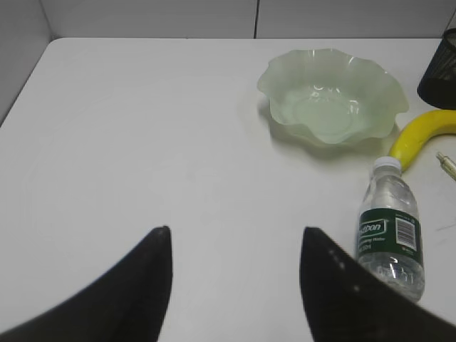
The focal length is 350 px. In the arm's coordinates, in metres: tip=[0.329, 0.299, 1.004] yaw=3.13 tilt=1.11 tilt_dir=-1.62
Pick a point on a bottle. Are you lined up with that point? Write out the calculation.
Bottle: pixel (391, 224)
Where the gripper would land, going straight down: below the picture
Error right in the picture ≈ 0.171 m
Error up in the picture ≈ 0.133 m
Picture right, in the arm's axes = (cos(yaw), sin(yaw)) = (cos(3.13), sin(3.13)) = (-1.000, 0.012)
Picture up, in the arm's axes = (-sin(yaw), cos(yaw)) = (-0.012, -1.000)
Move = error right · picture right + error up · picture up = 0.171 · (-1.000, 0.012) + 0.133 · (-0.012, -1.000) = (-0.173, -0.131) m
New position = tip + move = (0.329, 0.299) + (-0.173, -0.131) = (0.156, 0.168) m
Distance to move = √((-0.173)² + (-0.131)²) = 0.217 m
Lined up (within 0.02 m)? 0.217 ≥ 0.02, so no
